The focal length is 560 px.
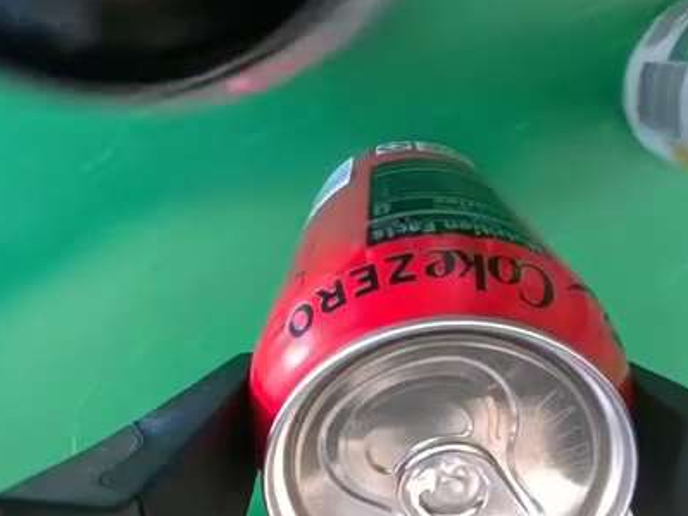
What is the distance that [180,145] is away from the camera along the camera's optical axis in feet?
0.679

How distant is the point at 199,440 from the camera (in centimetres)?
7.3

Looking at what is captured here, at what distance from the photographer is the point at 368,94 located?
0.195m

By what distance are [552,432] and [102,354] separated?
206 mm

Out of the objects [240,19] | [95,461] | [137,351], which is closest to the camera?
[95,461]

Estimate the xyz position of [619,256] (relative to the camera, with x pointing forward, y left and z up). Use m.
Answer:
(0.209, -0.107, 0.001)

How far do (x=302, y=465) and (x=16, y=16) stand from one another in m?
0.186

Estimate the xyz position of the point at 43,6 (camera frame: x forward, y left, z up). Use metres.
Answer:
(0.194, 0.098, 0.083)

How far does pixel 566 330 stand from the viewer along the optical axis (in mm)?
81

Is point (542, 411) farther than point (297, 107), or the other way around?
point (297, 107)

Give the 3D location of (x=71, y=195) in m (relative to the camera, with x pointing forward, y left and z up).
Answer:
(0.217, 0.102, 0.023)

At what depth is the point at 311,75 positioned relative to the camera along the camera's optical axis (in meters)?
0.195

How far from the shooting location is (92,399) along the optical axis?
0.249 meters

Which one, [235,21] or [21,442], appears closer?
[235,21]

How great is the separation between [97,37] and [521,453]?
0.617 ft

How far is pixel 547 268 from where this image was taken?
0.294 ft

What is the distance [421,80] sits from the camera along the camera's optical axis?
0.632ft

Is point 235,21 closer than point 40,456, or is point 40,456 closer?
point 235,21

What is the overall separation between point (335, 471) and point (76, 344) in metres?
0.186

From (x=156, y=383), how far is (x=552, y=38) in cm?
20.6

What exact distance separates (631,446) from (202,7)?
179 mm

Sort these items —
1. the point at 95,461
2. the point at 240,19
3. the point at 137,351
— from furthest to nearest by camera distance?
the point at 137,351 → the point at 240,19 → the point at 95,461

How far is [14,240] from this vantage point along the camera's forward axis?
22.5 centimetres
